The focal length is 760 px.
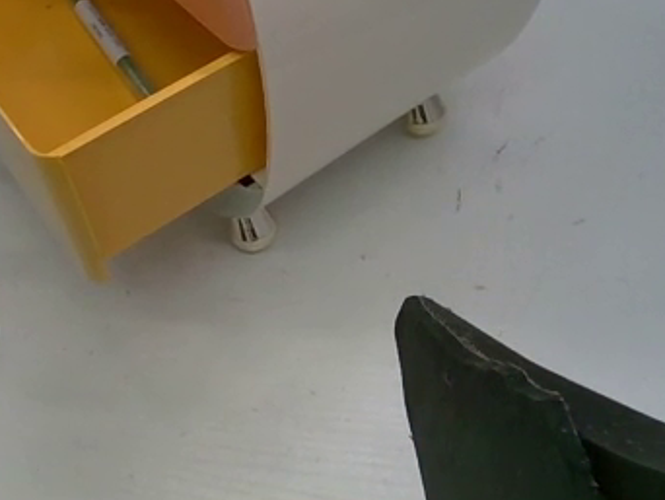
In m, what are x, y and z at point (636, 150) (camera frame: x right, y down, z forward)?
(0.172, -0.057, 0.460)

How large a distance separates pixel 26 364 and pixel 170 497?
0.10 meters

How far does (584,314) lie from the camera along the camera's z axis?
1.329 ft

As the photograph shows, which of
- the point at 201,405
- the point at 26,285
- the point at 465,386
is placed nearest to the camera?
the point at 465,386

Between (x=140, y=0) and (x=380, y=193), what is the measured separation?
16.8 centimetres

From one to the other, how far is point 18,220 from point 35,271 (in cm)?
3.7

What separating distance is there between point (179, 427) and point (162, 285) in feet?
0.26

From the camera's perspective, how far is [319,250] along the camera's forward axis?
1.374 ft

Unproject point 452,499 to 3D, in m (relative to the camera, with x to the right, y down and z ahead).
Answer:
(0.018, 0.039, 0.123)

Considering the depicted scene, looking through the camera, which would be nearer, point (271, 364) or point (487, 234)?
point (271, 364)

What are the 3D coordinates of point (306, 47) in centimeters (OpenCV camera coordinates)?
(-1.0, -7.1, 26.8)

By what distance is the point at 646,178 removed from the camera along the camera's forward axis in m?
0.45

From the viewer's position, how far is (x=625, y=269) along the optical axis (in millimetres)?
419

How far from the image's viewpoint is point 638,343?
0.40 metres

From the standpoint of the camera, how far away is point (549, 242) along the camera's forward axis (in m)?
0.43

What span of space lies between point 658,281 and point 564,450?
0.36 meters

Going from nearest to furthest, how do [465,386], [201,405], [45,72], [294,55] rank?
1. [465,386]
2. [294,55]
3. [45,72]
4. [201,405]

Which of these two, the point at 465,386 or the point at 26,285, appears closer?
the point at 465,386

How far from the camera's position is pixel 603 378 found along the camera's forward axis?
388 mm

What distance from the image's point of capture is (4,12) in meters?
0.37

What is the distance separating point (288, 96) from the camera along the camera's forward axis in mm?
278

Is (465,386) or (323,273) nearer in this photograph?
(465,386)

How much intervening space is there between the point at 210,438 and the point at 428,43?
0.676 ft
